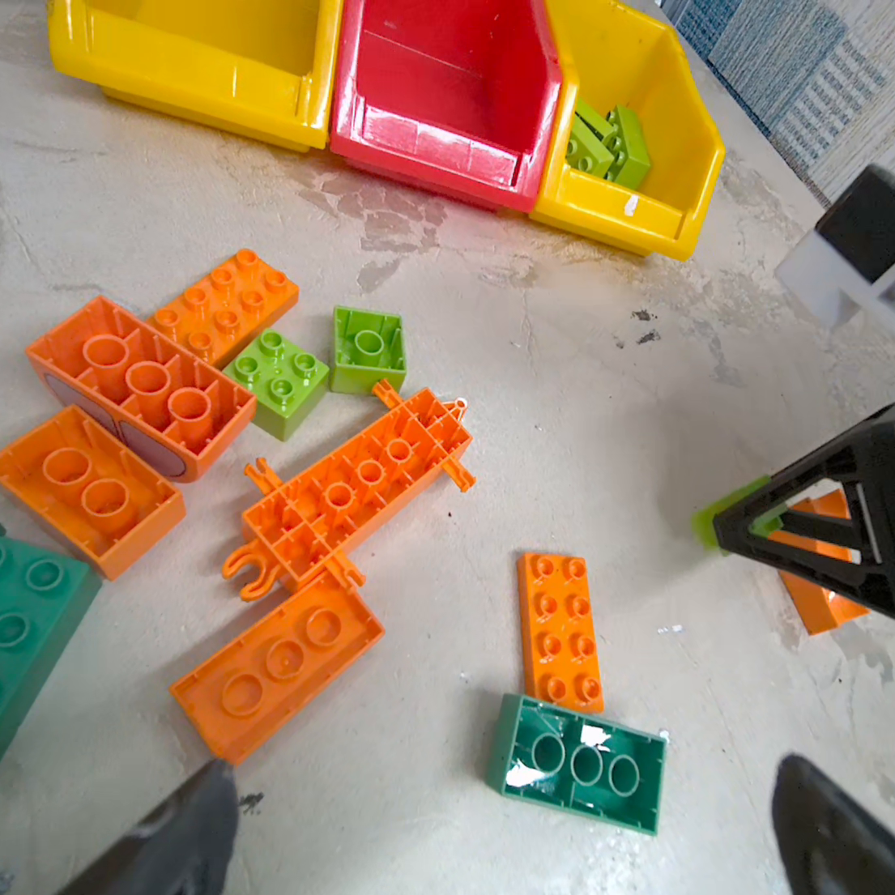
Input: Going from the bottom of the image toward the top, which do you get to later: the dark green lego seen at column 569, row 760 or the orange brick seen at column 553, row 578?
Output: the orange brick
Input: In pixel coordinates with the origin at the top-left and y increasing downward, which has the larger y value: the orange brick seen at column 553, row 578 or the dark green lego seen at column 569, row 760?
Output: the dark green lego
